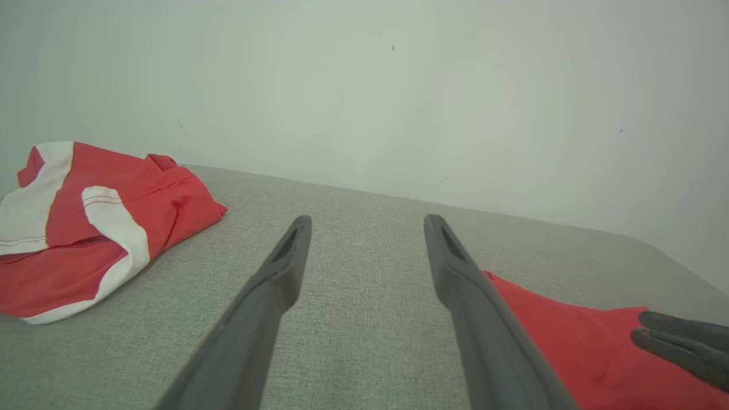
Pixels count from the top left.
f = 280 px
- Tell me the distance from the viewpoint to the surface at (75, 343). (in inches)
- 7.0 inches
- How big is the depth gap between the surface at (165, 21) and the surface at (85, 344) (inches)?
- 13.7 inches
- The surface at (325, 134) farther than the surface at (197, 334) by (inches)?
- 16.7 inches
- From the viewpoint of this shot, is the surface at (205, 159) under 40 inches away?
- yes
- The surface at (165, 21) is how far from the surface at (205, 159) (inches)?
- 10.7 inches
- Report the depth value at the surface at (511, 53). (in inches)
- 22.7 inches
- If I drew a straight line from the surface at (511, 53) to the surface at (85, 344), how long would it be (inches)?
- 29.8 inches
